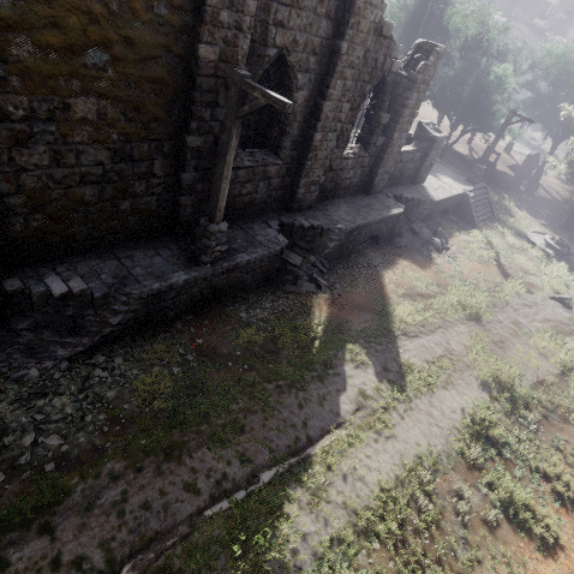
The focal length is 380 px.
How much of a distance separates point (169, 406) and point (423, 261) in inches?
521

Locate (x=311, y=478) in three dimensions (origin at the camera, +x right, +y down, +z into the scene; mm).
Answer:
(524, 3863, 7983)

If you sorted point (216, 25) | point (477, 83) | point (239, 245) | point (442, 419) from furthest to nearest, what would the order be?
point (477, 83) → point (239, 245) → point (442, 419) → point (216, 25)

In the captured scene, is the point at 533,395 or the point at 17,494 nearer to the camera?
the point at 17,494

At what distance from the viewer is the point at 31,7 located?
6.09m

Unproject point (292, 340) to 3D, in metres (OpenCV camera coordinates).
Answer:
(0.18, 1.49, 10.99)

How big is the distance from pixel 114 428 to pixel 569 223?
1308 inches

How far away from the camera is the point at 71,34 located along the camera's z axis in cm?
664

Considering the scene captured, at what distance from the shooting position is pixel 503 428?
10.2 meters

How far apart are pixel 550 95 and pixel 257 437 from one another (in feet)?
140

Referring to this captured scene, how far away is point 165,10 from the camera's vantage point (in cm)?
738

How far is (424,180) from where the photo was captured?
70.1 ft

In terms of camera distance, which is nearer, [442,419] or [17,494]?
[17,494]

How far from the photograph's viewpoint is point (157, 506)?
686 centimetres

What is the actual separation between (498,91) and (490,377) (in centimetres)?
2700

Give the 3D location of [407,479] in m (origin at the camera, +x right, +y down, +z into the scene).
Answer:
(2.68, 4.23, 8.56)

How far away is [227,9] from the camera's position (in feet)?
25.7

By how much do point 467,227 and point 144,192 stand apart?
756 inches

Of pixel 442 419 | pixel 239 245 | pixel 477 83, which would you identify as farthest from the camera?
pixel 477 83

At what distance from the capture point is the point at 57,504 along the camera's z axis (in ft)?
21.3

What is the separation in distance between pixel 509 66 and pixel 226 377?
32250 mm

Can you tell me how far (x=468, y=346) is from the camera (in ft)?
43.3
